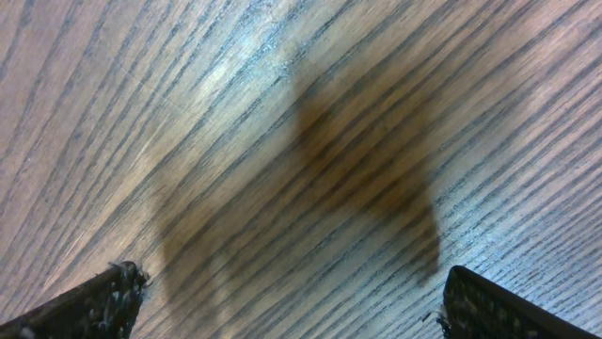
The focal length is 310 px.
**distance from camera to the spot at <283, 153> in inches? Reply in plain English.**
Depth: 3.9 in.

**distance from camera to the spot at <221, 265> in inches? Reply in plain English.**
Depth: 4.4 in.

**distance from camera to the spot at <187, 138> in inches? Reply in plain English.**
Depth: 4.0 in.

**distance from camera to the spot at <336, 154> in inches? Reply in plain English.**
Depth: 3.8 in.

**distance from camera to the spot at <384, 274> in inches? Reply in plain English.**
Depth: 4.2 in.

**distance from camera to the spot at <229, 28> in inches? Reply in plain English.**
Depth: 3.5 in.

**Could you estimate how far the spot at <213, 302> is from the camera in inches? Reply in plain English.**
Maybe 4.6 in.

